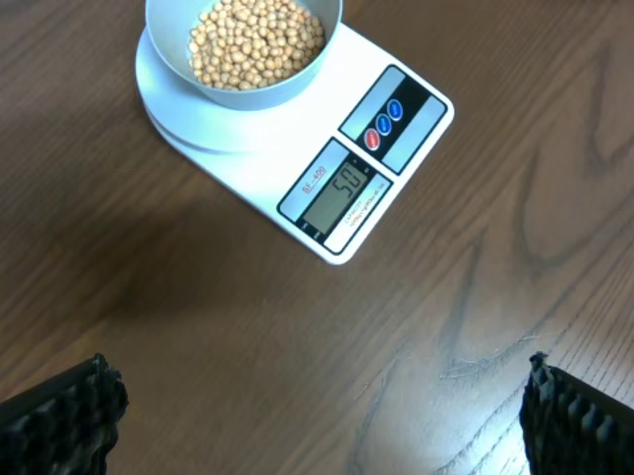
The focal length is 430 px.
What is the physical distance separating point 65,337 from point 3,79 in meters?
0.214

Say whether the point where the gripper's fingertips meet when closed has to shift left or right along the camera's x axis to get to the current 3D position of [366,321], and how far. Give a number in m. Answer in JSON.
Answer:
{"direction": "right", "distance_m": 0.034}

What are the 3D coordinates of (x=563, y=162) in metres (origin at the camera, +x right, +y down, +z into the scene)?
(0.189, -0.057, 0.323)

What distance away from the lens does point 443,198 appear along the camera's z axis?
0.319 meters

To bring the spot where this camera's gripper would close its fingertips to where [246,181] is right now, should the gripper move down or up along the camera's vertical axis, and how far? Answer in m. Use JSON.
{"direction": "up", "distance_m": 0.073}

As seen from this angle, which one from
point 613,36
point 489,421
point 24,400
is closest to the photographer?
point 24,400

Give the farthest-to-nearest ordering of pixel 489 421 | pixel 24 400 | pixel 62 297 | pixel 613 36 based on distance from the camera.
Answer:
pixel 613 36 → pixel 62 297 → pixel 489 421 → pixel 24 400

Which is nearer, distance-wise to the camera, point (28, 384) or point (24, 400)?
point (24, 400)

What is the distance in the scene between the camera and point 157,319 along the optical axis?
30.5 centimetres

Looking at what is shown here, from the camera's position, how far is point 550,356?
0.967 feet

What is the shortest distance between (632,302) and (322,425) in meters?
0.237

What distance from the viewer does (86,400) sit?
0.284 feet

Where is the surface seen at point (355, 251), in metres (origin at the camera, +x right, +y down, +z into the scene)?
(0.027, 0.010, 0.300)

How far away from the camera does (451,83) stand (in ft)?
1.108

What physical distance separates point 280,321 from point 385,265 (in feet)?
0.276

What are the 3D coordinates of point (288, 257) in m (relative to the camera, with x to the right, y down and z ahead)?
(-0.020, 0.015, 0.312)

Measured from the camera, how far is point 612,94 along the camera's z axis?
33.4cm

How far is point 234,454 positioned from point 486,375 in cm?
18.0

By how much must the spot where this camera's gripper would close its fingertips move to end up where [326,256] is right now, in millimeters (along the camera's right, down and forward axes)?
(6, -21, 201)

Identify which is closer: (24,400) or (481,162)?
(24,400)

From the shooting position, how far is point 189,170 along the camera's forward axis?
0.327 meters

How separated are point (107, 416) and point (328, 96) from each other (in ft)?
0.863

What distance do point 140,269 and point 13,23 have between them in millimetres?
239

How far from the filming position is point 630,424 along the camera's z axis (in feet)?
0.221

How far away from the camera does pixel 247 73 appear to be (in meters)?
0.281

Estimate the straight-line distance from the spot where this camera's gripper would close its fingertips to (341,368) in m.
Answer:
0.209

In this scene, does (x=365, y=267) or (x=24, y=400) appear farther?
(x=365, y=267)
